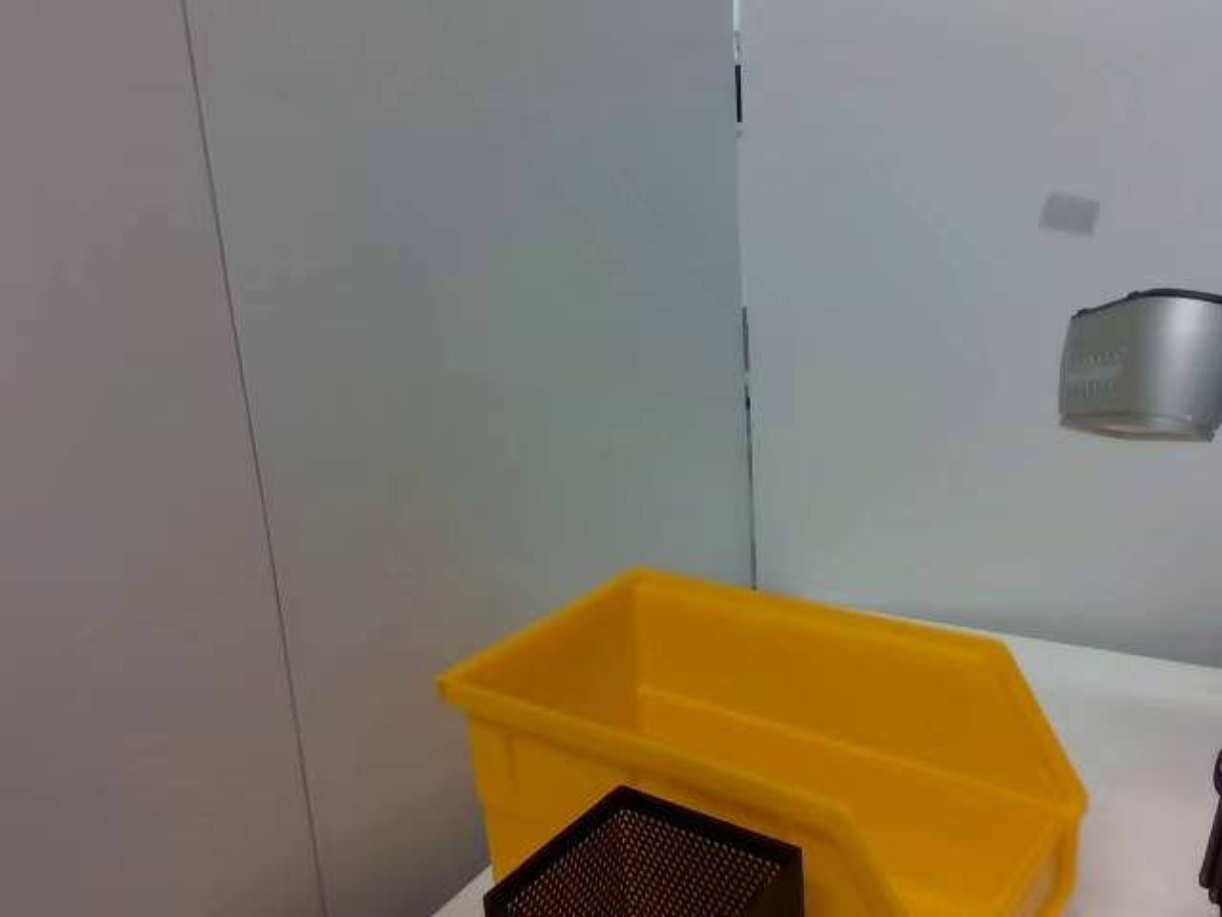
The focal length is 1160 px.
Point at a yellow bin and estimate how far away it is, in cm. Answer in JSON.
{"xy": [888, 746], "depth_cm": 49.9}
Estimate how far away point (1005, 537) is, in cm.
75.2
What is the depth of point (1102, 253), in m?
0.684
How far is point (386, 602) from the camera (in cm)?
53.9
